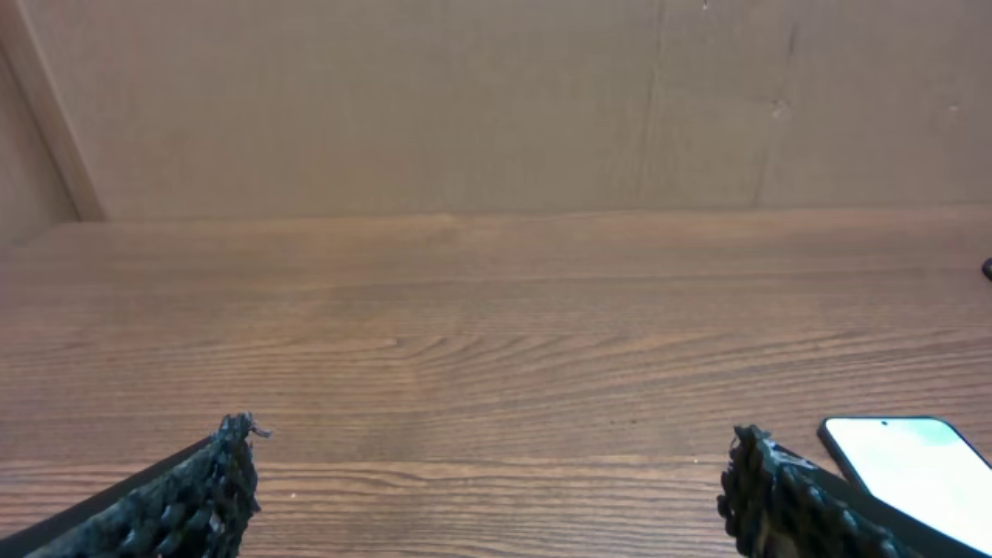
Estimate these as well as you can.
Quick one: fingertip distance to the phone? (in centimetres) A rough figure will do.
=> 31cm
